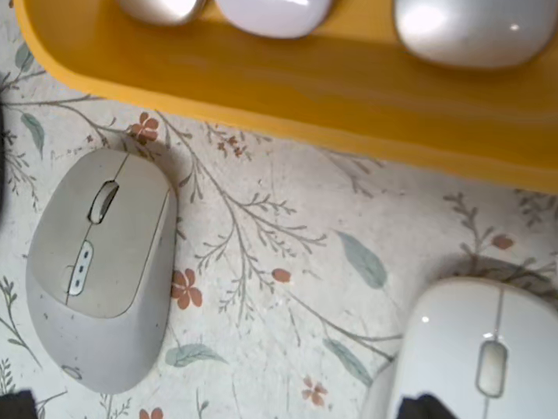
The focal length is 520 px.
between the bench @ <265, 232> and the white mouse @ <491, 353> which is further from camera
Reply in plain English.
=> the bench
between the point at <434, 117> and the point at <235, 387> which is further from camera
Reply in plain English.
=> the point at <235, 387>
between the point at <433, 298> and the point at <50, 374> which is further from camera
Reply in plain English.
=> the point at <50, 374>
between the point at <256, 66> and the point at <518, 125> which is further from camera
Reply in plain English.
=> the point at <256, 66>
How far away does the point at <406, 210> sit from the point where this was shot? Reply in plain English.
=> Approximately 0.220 metres.
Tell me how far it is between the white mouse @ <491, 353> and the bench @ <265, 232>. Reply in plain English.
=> The distance is about 0.096 metres.
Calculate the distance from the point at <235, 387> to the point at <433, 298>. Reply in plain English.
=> It's about 0.099 metres.
